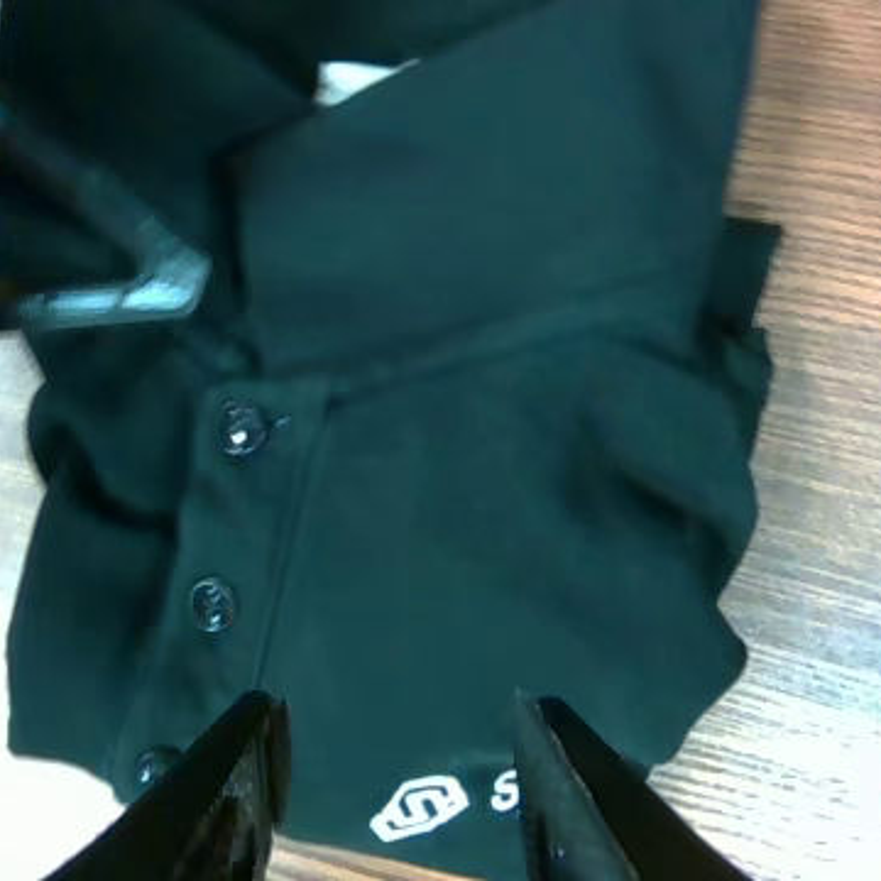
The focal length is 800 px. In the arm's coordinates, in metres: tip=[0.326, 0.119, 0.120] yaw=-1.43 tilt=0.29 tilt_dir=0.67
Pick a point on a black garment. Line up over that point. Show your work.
Black garment: pixel (400, 512)
Going straight down, the gripper lands at: (462, 518)
Offset right in the picture ≈ -0.014 m
Offset up in the picture ≈ 0.001 m
Picture right, in the arm's axes = (cos(yaw), sin(yaw)) = (cos(-1.43), sin(-1.43)) = (0.140, -0.990)
Picture up, in the arm's axes = (-sin(yaw), cos(yaw)) = (0.990, 0.140)
Move = offset right * picture right + offset up * picture up = -0.014 * (0.140, -0.990) + 0.001 * (0.990, 0.140) = (-0.001, 0.014) m
Target = tip + move = (0.326, 0.119) + (-0.001, 0.014) = (0.325, 0.133) m
Length of the move = sqrt((-0.001)^2 + 0.014^2) = 0.014 m
Lined up to begin with (within 0.02 m)? 0.014 < 0.02, so yes
